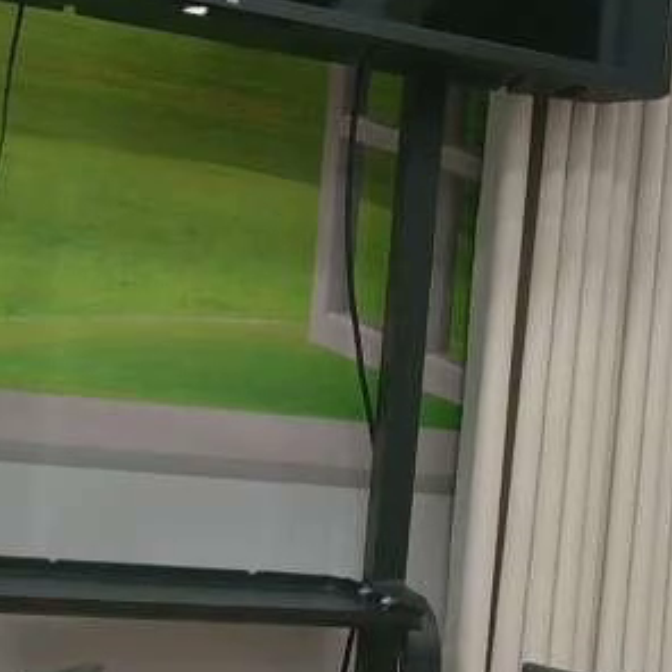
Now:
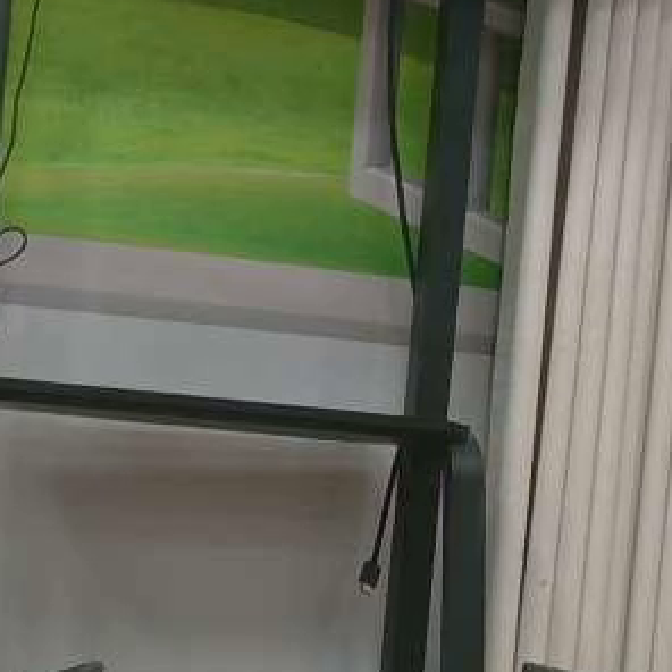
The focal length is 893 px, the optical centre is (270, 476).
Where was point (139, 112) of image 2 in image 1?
[98, 264]
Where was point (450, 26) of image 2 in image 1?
[407, 187]
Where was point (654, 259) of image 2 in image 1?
[609, 415]
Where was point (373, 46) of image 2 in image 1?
[332, 192]
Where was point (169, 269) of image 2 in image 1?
[129, 420]
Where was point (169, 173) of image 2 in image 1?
[128, 325]
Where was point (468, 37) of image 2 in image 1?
[425, 199]
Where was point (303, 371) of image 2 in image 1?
[264, 517]
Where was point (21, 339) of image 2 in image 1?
out of view
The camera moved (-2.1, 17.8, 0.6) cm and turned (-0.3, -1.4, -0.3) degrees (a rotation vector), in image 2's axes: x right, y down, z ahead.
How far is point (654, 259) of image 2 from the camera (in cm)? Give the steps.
In image 1: (609, 415)
Lens distortion: small
Corrected for the turn = (609, 415) rotated by (0.3, 1.4, 0.3) degrees = (635, 412)
Parallax in y = 412 - 259 = 153 px
Pixels from centre = 412 - 476 = -64 px
Depth = (focal length × move down - pixels from centre × move ahead) / parallax = (893 × 17.8 - (-64) × 0.6) / 153 = (15895.4 - (-38.4)) / 153 = 15933.8 / 153 = 104.1 cm
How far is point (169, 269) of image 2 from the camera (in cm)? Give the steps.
In image 1: (129, 420)
Lens distortion: small
Corrected for the turn = (129, 420) rotated by (0.3, 1.4, 0.3) degrees = (152, 415)
Parallax in y = 415 - 269 = 146 px
Pixels from centre = 415 - 476 = -61 px
Depth = (focal length × move down - pixels from centre × move ahead) / parallax = (893 × 17.8 - (-61) × 0.6) / 146 = (15895.4 - (-36.6)) / 146 = 15932 / 146 = 109.1 cm
